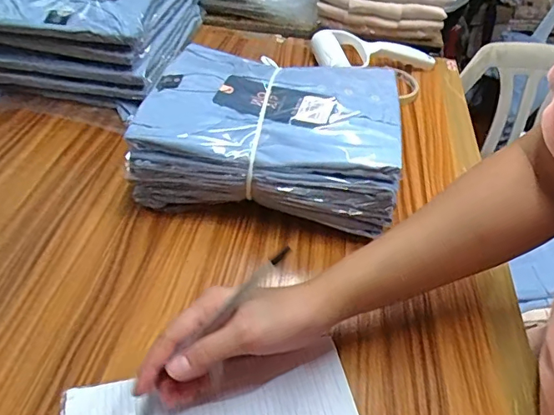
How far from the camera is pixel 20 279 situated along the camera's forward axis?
0.440 meters

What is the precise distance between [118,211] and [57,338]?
0.141 m

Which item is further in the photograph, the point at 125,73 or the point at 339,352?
the point at 125,73

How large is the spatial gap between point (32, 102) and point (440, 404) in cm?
57.3

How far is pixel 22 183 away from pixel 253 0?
0.478 m

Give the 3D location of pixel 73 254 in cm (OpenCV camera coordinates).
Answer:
(-18.5, 4.2, 45.8)

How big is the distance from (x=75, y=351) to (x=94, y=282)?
6.4 cm

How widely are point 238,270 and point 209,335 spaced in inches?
5.06

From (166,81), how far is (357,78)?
20.9cm

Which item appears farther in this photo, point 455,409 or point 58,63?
point 58,63

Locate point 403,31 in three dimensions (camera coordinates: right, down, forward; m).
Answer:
(0.211, -0.295, 0.773)

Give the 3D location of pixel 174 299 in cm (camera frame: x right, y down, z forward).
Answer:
(-8.8, 7.9, 42.8)

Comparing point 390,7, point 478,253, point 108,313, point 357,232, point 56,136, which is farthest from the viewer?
point 390,7

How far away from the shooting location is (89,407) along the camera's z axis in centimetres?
35.5

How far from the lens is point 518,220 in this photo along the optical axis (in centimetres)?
35.8

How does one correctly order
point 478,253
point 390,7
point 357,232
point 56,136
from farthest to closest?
point 390,7
point 56,136
point 357,232
point 478,253

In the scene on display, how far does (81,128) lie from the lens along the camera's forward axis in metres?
0.577

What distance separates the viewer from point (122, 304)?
42.2 centimetres

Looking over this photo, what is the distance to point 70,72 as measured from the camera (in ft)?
1.948

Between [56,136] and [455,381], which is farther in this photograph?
[56,136]

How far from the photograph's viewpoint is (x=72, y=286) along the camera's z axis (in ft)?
1.412

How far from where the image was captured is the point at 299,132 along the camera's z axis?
455 mm

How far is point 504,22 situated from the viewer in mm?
1990
